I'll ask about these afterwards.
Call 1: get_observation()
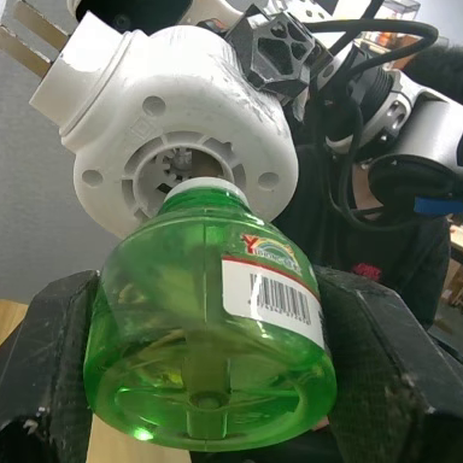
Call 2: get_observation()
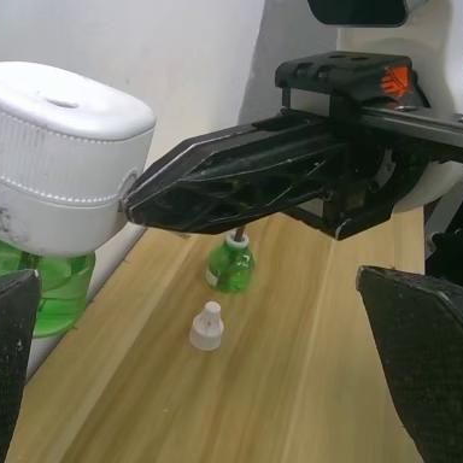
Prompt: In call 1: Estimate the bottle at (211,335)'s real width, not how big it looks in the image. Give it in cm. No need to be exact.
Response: Probably around 4cm.

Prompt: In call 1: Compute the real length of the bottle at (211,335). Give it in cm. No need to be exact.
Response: Probably 5cm.

